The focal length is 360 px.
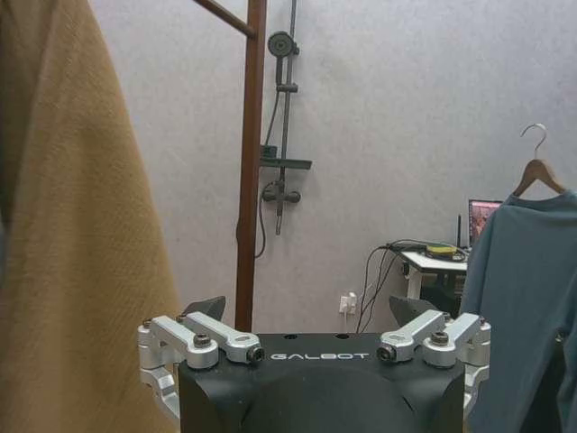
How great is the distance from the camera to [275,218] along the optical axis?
1865mm

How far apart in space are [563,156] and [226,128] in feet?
5.730

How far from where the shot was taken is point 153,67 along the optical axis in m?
1.787

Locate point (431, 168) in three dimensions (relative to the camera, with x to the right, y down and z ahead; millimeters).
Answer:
(729, -277, 1836)

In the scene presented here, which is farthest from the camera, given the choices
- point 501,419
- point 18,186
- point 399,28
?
point 399,28

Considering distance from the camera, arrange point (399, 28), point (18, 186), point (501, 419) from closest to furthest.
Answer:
point (18, 186), point (501, 419), point (399, 28)

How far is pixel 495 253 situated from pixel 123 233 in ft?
3.122

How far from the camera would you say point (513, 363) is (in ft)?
2.772

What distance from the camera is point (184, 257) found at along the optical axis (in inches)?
74.77

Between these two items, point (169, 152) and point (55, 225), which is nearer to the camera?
point (55, 225)

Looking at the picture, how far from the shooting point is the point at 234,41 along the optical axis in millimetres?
1768

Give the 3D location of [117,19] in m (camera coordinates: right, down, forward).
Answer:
(-0.869, -1.015, 1.763)

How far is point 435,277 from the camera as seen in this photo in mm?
1629

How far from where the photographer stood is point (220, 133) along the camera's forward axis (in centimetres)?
182.3

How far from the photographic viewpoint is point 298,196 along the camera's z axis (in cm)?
183.7

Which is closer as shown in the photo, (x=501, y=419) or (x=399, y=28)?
(x=501, y=419)

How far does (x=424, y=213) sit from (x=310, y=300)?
76.1 cm

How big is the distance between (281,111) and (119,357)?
64.15 inches

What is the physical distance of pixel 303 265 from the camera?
6.238ft

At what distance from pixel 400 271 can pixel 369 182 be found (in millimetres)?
498

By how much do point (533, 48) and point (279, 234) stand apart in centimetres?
157.6

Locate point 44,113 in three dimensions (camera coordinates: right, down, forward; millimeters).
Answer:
(-194, -86, 277)

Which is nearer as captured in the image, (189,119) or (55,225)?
(55,225)
